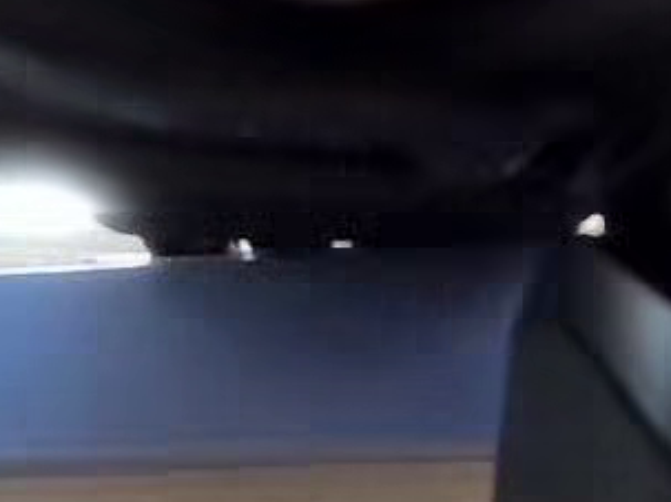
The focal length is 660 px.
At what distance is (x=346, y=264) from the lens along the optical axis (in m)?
0.09

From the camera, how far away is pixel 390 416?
0.286 feet

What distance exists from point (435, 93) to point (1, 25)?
1.27 inches

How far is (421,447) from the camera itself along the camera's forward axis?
0.09 metres

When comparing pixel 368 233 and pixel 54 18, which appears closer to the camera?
pixel 54 18

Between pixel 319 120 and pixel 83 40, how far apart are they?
0.061ft

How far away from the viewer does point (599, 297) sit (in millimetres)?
53

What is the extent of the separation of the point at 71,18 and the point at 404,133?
1.02 inches

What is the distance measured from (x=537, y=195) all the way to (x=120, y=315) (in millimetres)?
59

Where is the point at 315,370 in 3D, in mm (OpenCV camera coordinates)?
(-3, 17, 89)

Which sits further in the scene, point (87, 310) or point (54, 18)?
point (87, 310)

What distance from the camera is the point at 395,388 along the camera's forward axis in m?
0.09

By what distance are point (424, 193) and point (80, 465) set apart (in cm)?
6.2

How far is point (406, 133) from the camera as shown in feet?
0.18

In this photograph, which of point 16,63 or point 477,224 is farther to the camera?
point 477,224

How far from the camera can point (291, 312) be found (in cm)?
9.1

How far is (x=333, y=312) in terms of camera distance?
0.09 meters

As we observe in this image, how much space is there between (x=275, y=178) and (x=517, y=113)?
2.3cm

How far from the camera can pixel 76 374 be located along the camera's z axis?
92mm

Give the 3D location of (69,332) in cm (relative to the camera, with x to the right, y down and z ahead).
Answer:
(-3.7, 1.2, 9.3)

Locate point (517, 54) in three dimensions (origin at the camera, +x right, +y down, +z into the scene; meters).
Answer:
(0.013, -0.014, 0.051)
